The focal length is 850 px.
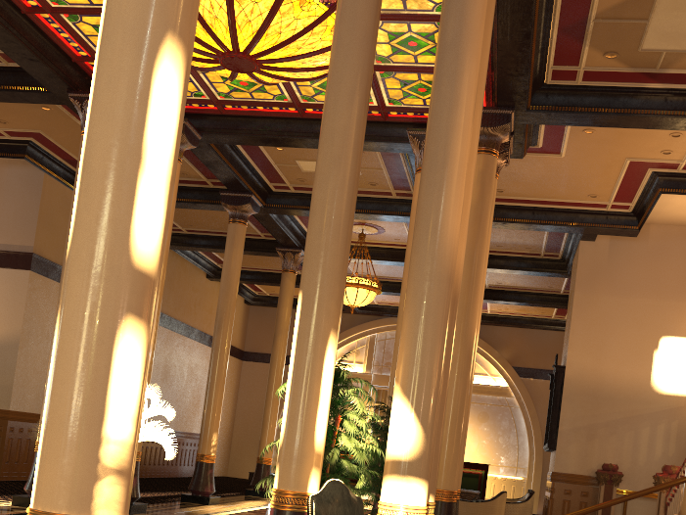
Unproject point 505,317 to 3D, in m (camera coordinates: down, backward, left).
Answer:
(1.92, -27.25, -5.23)

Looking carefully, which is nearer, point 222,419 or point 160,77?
point 160,77

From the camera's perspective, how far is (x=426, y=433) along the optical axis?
241 inches

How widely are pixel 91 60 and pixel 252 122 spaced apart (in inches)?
98.9

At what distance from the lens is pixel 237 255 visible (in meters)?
16.4

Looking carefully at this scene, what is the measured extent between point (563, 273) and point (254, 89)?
993cm

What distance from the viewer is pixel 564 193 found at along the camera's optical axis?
15.4m

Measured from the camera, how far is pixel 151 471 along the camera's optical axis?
72.8 feet

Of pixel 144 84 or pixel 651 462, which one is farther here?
pixel 651 462

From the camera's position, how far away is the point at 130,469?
306cm

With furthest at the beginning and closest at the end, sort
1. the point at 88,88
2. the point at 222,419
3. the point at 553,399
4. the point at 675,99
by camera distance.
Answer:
the point at 222,419 > the point at 553,399 > the point at 88,88 > the point at 675,99

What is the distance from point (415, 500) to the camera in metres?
5.99

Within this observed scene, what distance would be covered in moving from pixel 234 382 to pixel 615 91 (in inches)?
777

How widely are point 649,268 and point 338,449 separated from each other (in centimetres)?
1146

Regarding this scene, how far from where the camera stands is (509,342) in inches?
1095

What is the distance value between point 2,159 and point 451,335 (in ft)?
41.7

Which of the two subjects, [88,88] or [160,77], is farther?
[88,88]

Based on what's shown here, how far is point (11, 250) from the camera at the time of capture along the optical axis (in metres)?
16.6

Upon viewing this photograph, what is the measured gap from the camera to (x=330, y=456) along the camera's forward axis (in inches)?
274

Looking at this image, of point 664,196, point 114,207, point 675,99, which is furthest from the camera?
point 664,196

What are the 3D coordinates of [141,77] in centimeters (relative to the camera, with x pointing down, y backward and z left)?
(-63, -325, 74)

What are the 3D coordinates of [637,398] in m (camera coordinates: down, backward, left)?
(2.68, -16.03, -5.69)

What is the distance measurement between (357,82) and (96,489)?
457cm
